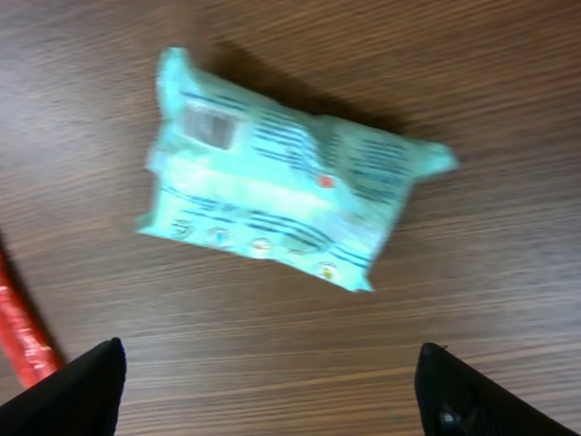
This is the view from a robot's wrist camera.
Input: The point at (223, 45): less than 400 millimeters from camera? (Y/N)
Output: Y
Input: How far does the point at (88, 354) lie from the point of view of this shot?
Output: 80 millimeters
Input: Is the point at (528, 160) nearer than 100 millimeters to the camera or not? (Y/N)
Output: N
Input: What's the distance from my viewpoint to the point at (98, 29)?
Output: 174 millimeters
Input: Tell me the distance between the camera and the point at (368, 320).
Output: 222 millimeters
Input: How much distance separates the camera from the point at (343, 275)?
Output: 169 millimeters
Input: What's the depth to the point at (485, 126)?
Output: 181 millimeters
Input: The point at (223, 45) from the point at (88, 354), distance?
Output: 142 millimeters
